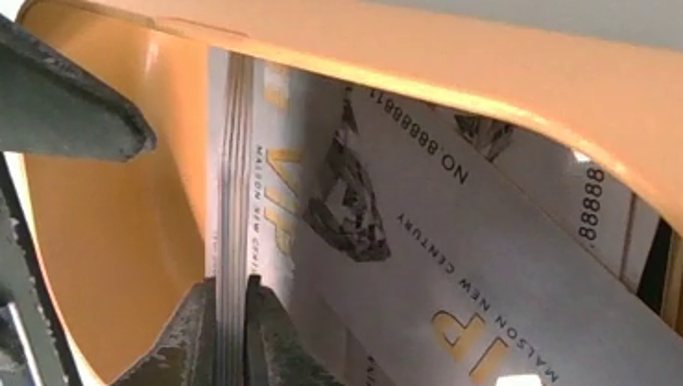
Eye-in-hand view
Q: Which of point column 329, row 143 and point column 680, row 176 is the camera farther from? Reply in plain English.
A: Comparing point column 329, row 143 with point column 680, row 176, the object at greater depth is point column 329, row 143.
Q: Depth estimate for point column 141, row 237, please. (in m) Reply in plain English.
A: Point column 141, row 237 has a depth from the camera of 0.225 m.
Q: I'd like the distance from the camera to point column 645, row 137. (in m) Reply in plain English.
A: In camera coordinates, point column 645, row 137 has a depth of 0.081 m.
